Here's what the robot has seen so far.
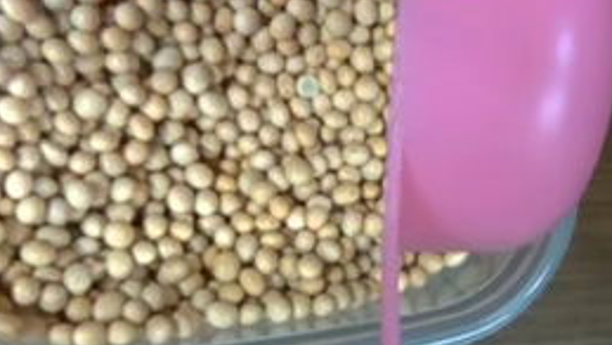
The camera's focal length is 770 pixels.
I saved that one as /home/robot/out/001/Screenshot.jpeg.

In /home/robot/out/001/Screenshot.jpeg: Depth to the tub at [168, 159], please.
0.189 meters

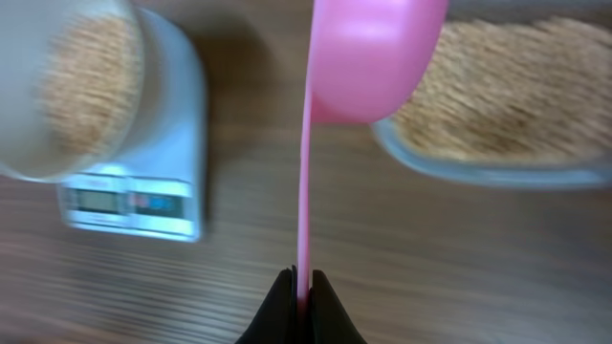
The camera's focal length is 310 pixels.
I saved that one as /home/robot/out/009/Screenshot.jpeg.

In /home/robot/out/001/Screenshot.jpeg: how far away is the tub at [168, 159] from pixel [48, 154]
0.026 meters

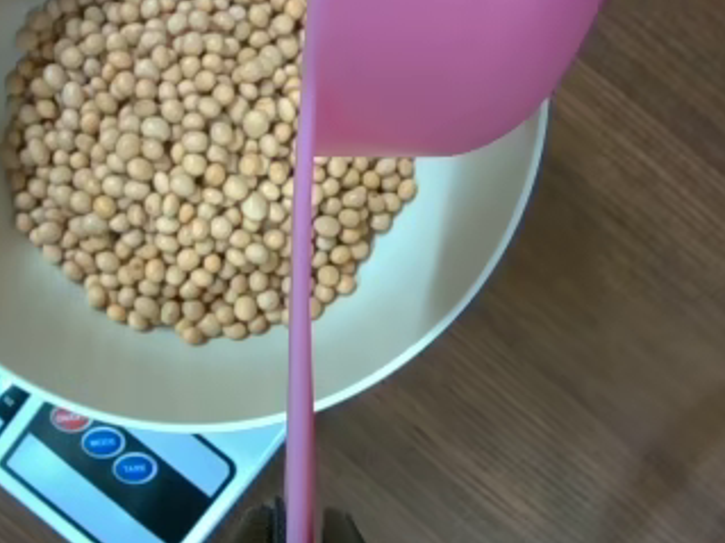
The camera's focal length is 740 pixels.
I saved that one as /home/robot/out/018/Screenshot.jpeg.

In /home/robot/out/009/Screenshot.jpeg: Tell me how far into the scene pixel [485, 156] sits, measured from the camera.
0.216 meters

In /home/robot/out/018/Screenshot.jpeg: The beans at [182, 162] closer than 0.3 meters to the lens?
yes

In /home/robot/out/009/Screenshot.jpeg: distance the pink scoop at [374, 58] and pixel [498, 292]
0.245 meters

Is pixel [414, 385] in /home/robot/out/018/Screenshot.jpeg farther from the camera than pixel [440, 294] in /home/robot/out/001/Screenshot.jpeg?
yes

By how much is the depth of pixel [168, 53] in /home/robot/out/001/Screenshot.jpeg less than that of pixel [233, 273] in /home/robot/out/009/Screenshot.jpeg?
0.114 meters

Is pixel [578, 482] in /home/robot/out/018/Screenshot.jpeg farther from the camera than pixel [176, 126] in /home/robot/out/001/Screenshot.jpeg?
yes

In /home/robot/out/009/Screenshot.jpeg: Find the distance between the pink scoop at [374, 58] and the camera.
0.105 meters

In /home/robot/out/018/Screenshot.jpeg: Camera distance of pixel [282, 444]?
0.270 meters

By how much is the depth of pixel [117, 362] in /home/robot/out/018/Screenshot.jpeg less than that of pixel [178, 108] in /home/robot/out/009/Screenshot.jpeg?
0.079 meters

